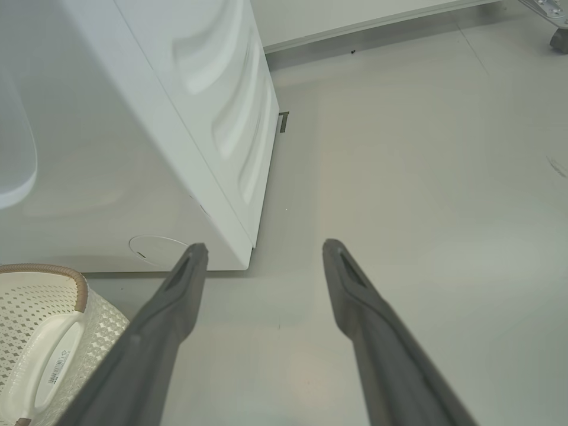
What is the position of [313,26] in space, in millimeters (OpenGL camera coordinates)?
(76, 485, -759)

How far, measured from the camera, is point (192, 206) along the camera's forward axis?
31.8cm

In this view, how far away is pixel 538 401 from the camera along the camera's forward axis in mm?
300

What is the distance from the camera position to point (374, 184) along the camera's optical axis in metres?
0.528

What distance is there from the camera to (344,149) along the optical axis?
602 millimetres

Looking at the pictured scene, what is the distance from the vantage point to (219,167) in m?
0.368

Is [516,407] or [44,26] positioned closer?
[44,26]

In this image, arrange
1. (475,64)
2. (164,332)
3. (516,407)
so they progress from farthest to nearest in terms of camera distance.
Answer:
1. (475,64)
2. (516,407)
3. (164,332)

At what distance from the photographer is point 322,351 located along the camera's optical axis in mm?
380

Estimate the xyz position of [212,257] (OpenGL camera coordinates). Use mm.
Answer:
(-103, -64, -416)

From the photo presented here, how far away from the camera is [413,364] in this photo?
7.1 cm

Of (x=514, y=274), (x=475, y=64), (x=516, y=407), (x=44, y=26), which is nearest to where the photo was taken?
(x=44, y=26)

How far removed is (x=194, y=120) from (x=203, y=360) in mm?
322

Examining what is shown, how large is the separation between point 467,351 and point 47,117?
0.486m

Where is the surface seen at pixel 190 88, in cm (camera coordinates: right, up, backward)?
(-10.2, 13.6, -31.2)

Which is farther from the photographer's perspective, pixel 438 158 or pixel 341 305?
pixel 438 158

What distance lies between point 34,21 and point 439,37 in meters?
0.906

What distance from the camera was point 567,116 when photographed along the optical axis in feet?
1.695

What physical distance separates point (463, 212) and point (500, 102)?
0.951 ft

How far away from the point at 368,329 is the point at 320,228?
1.372 feet

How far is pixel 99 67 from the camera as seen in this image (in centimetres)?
19.8

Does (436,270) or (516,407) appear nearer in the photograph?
(516,407)

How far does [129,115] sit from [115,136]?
28mm
